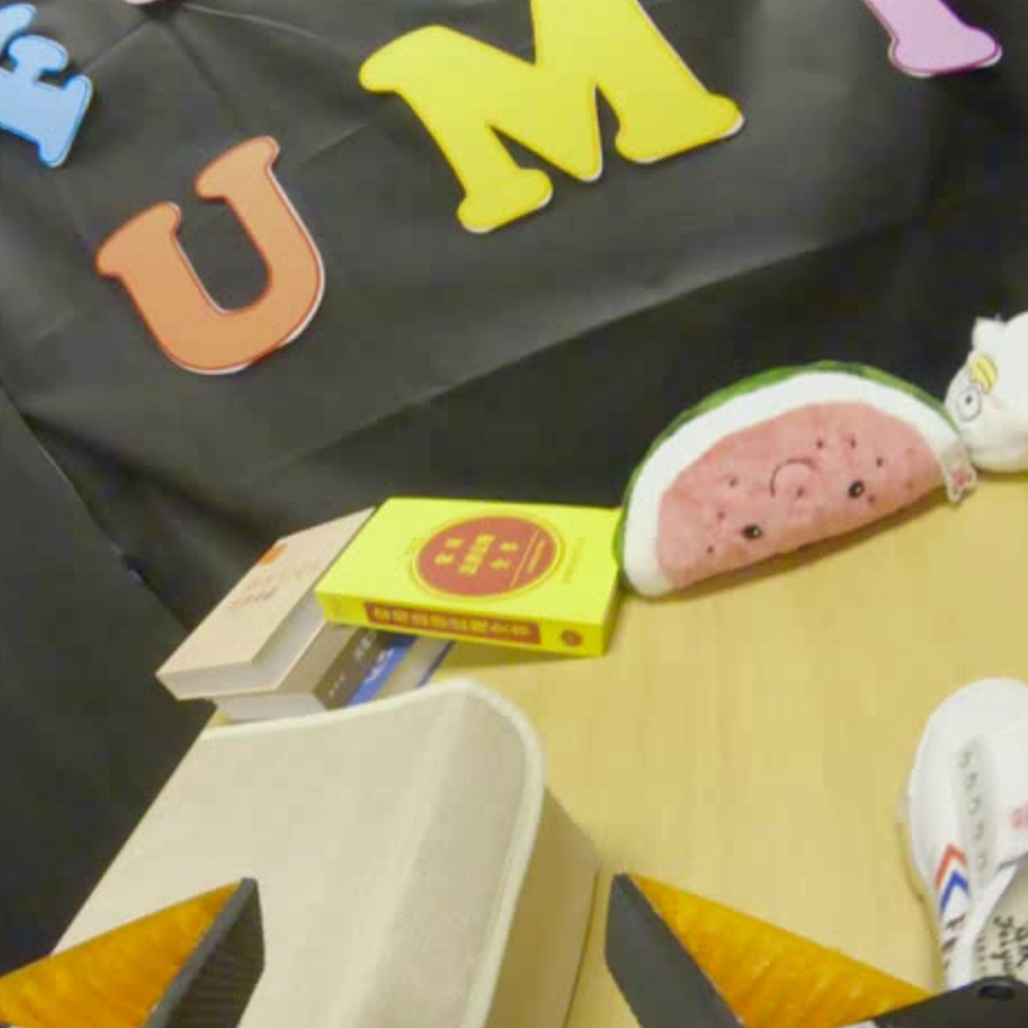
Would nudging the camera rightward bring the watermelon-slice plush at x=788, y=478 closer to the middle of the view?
yes

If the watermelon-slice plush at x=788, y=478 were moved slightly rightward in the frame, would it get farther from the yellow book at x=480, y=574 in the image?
yes

